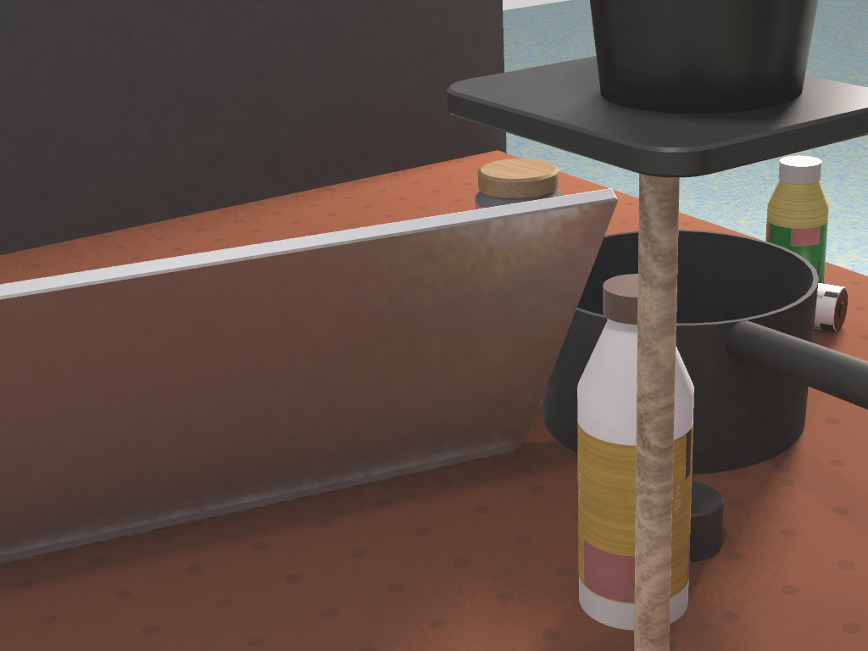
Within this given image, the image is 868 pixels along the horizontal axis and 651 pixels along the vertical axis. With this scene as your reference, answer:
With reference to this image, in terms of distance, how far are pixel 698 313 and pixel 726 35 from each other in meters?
0.562

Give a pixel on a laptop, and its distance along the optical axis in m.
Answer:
(280, 368), 0.667 m

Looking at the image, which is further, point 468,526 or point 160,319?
point 468,526

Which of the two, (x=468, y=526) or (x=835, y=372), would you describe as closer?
(x=835, y=372)

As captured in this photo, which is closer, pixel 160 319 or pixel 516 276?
pixel 160 319

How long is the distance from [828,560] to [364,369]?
259 mm

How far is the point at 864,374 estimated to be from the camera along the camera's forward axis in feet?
2.059

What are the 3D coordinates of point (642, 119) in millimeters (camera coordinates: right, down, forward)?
(58, -57, 374)

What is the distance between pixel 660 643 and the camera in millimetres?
476

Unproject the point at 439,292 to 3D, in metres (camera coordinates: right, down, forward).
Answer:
(0.003, -0.016, 0.658)

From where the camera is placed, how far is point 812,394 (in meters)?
0.876

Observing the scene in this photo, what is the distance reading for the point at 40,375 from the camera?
608 mm

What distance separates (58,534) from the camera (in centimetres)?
72.6

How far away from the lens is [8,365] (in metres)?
0.595

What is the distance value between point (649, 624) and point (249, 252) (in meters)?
0.240

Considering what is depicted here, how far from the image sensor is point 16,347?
58.6 centimetres

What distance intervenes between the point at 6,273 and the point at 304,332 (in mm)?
614

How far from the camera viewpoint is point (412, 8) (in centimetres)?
137.4
